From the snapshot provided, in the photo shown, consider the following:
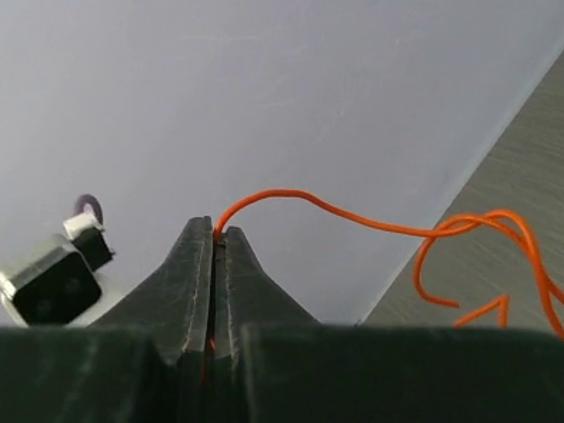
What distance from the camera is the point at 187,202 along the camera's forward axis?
720mm

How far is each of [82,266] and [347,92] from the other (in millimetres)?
515

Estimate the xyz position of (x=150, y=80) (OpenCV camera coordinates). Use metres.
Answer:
(-0.161, -0.159, 0.662)

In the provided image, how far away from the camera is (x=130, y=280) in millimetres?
734

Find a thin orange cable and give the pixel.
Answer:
(283, 193)

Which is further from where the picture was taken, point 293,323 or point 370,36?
point 370,36

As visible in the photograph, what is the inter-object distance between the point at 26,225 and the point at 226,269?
647 millimetres

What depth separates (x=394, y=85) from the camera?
0.741 m

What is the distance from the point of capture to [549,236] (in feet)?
1.917

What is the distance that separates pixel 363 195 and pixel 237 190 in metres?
0.174

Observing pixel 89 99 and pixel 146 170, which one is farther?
pixel 146 170

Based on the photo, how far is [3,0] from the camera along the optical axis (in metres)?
0.592

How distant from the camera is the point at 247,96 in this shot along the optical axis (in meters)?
0.698

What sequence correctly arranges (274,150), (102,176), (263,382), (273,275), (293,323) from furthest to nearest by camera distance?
1. (273,275)
2. (274,150)
3. (102,176)
4. (293,323)
5. (263,382)

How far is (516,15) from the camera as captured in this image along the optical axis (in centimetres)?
75.3

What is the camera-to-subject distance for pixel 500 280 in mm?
605

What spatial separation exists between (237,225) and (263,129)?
13.2cm

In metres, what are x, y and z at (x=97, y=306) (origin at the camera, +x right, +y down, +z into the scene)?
(-0.100, 0.052, 0.300)
